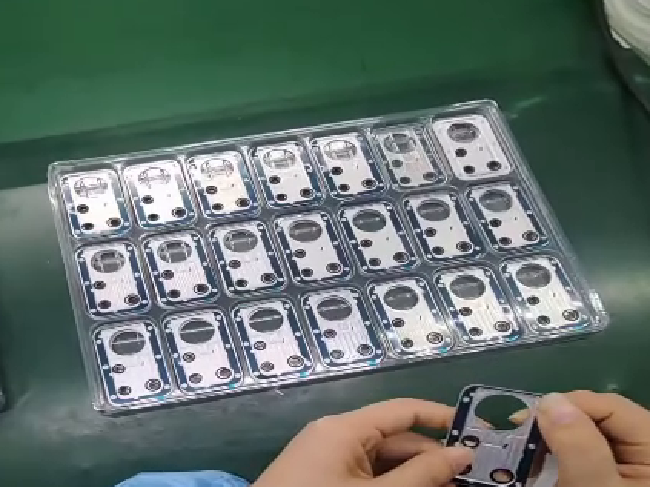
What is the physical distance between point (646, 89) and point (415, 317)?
11.47 inches

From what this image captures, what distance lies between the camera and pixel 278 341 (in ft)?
0.962

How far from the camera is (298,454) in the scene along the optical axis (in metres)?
0.196

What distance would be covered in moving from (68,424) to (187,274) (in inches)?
5.70

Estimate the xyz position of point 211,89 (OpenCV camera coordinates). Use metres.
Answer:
(-0.094, -0.157, 0.439)

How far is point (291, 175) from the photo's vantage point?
1.201ft

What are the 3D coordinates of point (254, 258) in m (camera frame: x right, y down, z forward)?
(-0.047, 0.013, 0.326)

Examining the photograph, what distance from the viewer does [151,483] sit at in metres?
0.199

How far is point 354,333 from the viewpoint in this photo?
0.303 meters

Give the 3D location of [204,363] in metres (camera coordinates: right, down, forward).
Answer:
(-0.072, 0.093, 0.278)

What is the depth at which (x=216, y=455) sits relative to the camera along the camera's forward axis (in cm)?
25.3

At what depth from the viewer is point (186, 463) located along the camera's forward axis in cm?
24.7

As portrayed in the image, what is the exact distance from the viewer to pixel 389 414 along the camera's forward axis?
0.705ft

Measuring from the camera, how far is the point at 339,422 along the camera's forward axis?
20.9 centimetres
